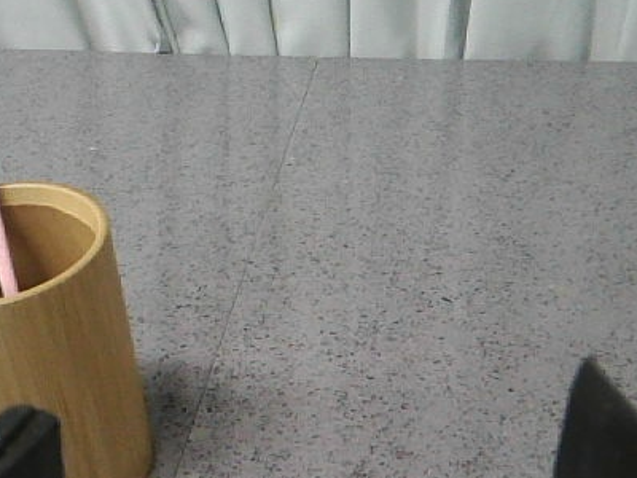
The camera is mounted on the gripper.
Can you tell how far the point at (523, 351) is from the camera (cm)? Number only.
42.3
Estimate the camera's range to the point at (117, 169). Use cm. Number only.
59.4
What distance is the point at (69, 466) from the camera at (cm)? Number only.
31.0
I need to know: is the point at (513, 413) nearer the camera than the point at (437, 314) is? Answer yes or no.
yes
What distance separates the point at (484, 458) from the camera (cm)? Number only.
36.6
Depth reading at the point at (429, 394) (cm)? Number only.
39.9
